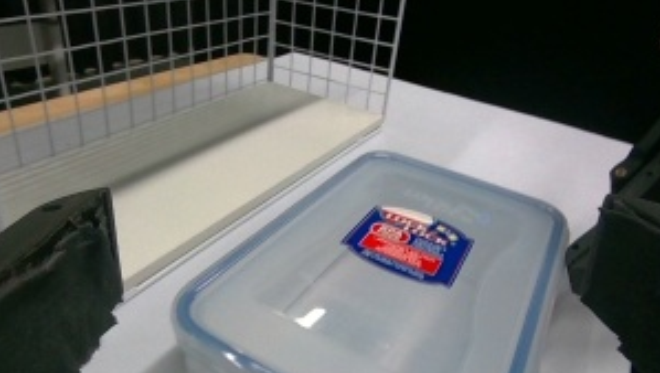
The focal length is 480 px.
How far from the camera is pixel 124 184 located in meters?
0.340

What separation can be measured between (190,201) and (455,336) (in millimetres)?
217

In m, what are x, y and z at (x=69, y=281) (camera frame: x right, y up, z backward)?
(-0.040, -0.015, -0.072)

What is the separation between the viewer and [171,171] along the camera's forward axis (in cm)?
36.5

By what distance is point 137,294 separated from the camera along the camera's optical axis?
26.6cm

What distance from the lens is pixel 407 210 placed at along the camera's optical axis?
0.813 feet

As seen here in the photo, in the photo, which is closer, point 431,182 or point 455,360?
point 455,360

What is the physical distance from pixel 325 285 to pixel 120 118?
0.344m

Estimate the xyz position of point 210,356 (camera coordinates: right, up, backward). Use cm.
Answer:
(-3.9, -5.6, -15.4)

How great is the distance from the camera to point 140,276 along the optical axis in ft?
0.875

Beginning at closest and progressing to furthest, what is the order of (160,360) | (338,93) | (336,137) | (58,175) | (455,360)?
(455,360)
(160,360)
(58,175)
(336,137)
(338,93)

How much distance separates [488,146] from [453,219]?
0.300 m

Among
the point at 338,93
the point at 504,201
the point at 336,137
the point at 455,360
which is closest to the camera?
the point at 455,360

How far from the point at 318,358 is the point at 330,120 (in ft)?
1.183

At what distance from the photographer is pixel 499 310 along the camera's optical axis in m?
0.189

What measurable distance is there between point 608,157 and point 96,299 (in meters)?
0.560

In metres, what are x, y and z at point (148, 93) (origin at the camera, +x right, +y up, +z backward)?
(-0.196, 0.100, -0.509)

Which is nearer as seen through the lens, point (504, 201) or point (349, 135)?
point (504, 201)

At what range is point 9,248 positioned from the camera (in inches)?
2.53

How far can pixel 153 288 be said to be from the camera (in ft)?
0.893

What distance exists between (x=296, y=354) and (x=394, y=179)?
5.58 inches

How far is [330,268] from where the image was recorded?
0.654ft
